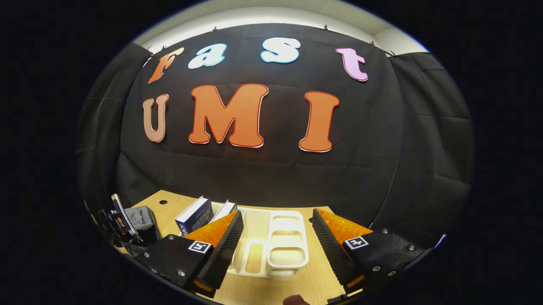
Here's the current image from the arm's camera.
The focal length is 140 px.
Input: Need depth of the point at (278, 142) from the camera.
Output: 21.7in
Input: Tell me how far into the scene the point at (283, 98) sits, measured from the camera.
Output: 19.4in
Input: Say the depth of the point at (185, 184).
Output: 25.3in
